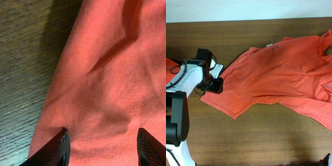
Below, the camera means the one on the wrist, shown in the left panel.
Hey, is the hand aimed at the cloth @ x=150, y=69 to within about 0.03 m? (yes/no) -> no
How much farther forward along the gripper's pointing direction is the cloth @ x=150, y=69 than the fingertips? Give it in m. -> Looks like 0.019 m.
